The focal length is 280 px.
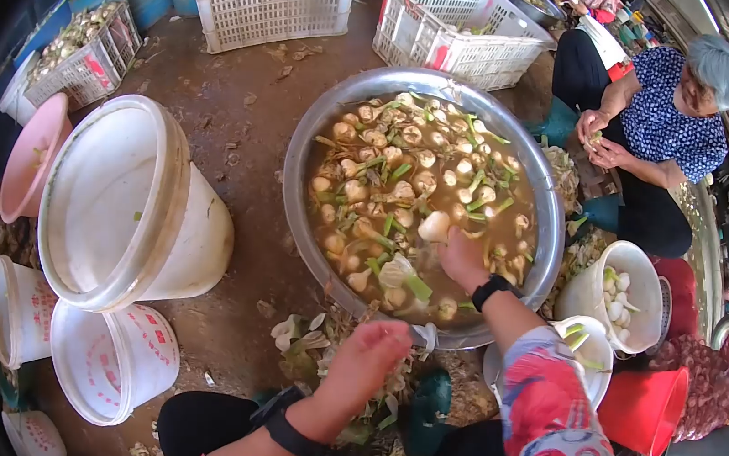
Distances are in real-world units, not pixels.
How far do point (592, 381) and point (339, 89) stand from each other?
35.91 inches

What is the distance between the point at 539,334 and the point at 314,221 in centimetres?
42.6

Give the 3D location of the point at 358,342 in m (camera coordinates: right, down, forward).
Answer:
(-0.007, 0.113, 0.263)

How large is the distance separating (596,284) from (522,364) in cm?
35.4

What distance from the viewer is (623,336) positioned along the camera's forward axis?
1.405 feet

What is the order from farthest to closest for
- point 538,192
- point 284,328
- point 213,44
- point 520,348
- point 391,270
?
point 213,44 > point 538,192 > point 284,328 > point 391,270 > point 520,348

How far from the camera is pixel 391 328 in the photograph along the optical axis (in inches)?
11.61

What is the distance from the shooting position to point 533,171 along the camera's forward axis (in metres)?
0.69

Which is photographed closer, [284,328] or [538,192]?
[284,328]

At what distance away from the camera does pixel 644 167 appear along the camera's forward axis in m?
0.51

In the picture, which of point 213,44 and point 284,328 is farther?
point 213,44

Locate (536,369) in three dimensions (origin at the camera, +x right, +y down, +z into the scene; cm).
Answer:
(20.4, 16.7, 25.9)

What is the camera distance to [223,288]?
0.59 metres

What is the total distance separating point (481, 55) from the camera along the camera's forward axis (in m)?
0.66

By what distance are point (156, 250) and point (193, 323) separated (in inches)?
15.17

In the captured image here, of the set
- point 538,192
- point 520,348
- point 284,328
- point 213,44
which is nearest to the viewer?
point 520,348

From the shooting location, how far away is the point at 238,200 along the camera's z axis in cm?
63.9

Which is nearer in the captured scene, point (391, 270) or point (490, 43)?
point (391, 270)

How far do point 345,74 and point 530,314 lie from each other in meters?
0.82

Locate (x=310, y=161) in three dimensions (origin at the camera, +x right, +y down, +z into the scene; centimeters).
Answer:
(-11.2, -13.6, 56.3)

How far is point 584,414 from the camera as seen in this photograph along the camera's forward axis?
0.539ft

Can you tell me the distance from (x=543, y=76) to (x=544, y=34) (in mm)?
502

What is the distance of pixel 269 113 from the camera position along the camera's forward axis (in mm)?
715
